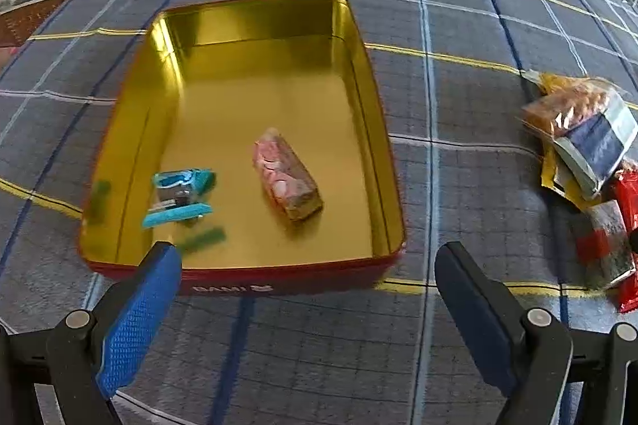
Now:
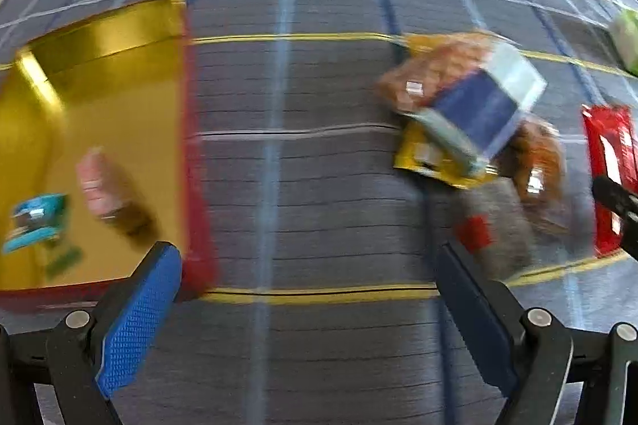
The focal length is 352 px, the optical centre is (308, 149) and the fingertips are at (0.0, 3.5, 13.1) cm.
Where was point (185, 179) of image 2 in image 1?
[391, 174]
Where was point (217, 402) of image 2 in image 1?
[384, 388]
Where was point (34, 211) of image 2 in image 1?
[184, 185]
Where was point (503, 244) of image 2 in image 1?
[617, 255]
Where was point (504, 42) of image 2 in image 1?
[614, 90]
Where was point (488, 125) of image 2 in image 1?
[604, 159]
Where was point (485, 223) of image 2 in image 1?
[606, 236]
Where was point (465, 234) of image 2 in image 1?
[589, 244]
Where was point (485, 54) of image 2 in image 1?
[603, 99]
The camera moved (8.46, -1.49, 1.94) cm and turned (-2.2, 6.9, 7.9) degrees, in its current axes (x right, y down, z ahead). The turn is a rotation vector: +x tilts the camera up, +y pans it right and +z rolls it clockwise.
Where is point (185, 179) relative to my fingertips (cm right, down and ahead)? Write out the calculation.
Same point in image 1: (391, 174)
Lens distortion: small
With the camera's turn undone = (391, 174) rotated by (2.2, -6.9, -7.9) degrees = (349, 152)
Shift in x = 349 - 185 = 164 px
Pixels from centre = 349 - 308 = 41 px
Depth = (focal length · move right - pixels from centre · move ahead) / shift = (352 · 8.46 - 41 · 1.94) / 164 = (2977.92 - 79.54) / 164 = 2898.38 / 164 = 17.7 cm
Right of the camera ≈ -6.5 cm
Down from the camera ≈ 1.6 cm
Offset = (right, down, depth) - fingertips = (-6.5, 1.6, 17.7) - (0.0, 3.5, 13.1) = (-6.5, -1.9, 4.6) cm
If I closed now, would that point be between the fingertips? no
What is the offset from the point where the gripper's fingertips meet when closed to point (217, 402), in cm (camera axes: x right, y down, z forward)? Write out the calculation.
Same point in image 1: (384, 388)
Lens distortion: too large to triangulate
Estimated depth ≈ 14.3 cm
Right of the camera ≈ -4.7 cm
Down from the camera ≈ 13.1 cm
Offset = (right, down, depth) - fingertips = (-4.7, 13.1, 14.3) - (0.0, 3.5, 13.1) = (-4.7, 9.6, 1.2) cm
If I closed now, would that point be between the fingertips? no
